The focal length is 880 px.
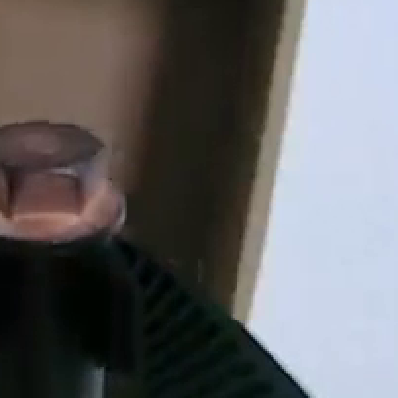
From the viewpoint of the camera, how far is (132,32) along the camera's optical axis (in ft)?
0.760

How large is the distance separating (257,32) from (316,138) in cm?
3.5

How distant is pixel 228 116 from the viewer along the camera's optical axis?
0.229 metres

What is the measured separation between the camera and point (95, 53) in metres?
0.231

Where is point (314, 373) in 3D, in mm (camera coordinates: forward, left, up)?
(230, -28, -43)

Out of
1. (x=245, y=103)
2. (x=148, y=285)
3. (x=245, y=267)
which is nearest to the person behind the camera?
(x=148, y=285)

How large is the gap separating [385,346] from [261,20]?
0.086m

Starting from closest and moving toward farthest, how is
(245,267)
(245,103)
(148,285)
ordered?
(148,285), (245,267), (245,103)

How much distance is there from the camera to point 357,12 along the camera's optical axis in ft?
0.777

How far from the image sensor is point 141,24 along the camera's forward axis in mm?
232

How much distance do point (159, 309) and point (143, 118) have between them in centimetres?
12.3

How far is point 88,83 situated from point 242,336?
13.5 centimetres

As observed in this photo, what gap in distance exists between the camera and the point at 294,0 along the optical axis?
18.7cm

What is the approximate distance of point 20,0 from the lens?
0.232 metres

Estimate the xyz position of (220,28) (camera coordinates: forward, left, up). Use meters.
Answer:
(0.232, -0.006, 0.045)

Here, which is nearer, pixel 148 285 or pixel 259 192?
pixel 148 285

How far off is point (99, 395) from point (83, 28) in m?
0.122

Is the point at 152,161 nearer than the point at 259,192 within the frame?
No

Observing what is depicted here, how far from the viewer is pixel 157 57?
0.231 metres

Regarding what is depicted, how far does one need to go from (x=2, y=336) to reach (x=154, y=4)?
13.2 centimetres

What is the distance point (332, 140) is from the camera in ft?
0.769

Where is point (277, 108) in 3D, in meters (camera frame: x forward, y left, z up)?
(0.187, -0.016, 0.019)

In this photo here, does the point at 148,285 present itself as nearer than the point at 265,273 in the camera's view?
Yes
